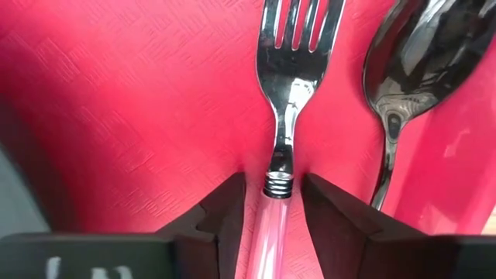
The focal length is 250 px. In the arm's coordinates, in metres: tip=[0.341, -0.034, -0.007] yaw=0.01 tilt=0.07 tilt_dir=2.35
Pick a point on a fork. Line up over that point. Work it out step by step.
Fork: pixel (291, 92)
Where the gripper would land: (273, 184)
Gap right in the picture ~ 0.004 m
Gap up in the picture ~ 0.040 m
Picture right, in the arm's axes = (cos(yaw), sin(yaw)) = (cos(0.01), sin(0.01)) = (1.000, 0.010)
Picture up, in the arm's axes = (-sin(yaw), cos(yaw)) = (-0.010, 1.000)
Move = gap right * picture right + gap up * picture up = 0.004 * (1.000, 0.010) + 0.040 * (-0.010, 1.000) = (0.004, 0.040) m
New position = tip + move = (0.341, -0.034) + (0.004, 0.040) = (0.345, 0.006) m
Length of the move = sqrt(0.004**2 + 0.040**2) = 0.040 m
Already lined up (within 0.02 m)? 0.040 >= 0.02, so no
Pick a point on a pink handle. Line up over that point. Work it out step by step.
Pink handle: pixel (270, 232)
Where the gripper would land: (273, 184)
Gap right in the picture ~ -0.002 m
Gap up in the picture ~ -0.013 m
Picture right, in the arm's axes = (cos(yaw), sin(yaw)) = (cos(0.01), sin(0.01)) = (1.000, 0.010)
Picture up, in the arm's axes = (-sin(yaw), cos(yaw)) = (-0.010, 1.000)
Move = gap right * picture right + gap up * picture up = -0.002 * (1.000, 0.010) + (-0.013) * (-0.010, 1.000) = (-0.002, -0.013) m
New position = tip + move = (0.341, -0.034) + (-0.002, -0.013) = (0.339, -0.047) m
Length of the move = sqrt((-0.002)**2 + (-0.013)**2) = 0.013 m
Already lined up (within 0.02 m)? 0.013 < 0.02, so yes
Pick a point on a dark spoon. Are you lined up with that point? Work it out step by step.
Dark spoon: pixel (410, 70)
Where the gripper would land: (273, 184)
Gap right in the picture ~ 0.044 m
Gap up in the picture ~ 0.048 m
Picture right, in the arm's axes = (cos(yaw), sin(yaw)) = (cos(0.01), sin(0.01)) = (1.000, 0.010)
Picture up, in the arm's axes = (-sin(yaw), cos(yaw)) = (-0.010, 1.000)
Move = gap right * picture right + gap up * picture up = 0.044 * (1.000, 0.010) + 0.048 * (-0.010, 1.000) = (0.044, 0.048) m
New position = tip + move = (0.341, -0.034) + (0.044, 0.048) = (0.385, 0.014) m
Length of the move = sqrt(0.044**2 + 0.048**2) = 0.065 m
Lined up (within 0.02 m)? 0.065 >= 0.02, so no
